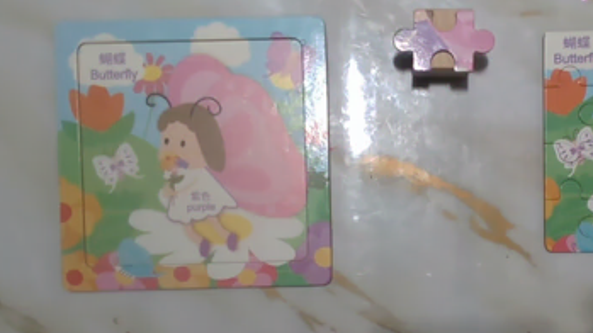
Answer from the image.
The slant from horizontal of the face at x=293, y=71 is 1 deg.
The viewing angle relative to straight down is 7 deg.
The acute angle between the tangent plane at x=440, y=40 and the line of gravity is 88 deg.
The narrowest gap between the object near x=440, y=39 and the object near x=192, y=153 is 42 millimetres.
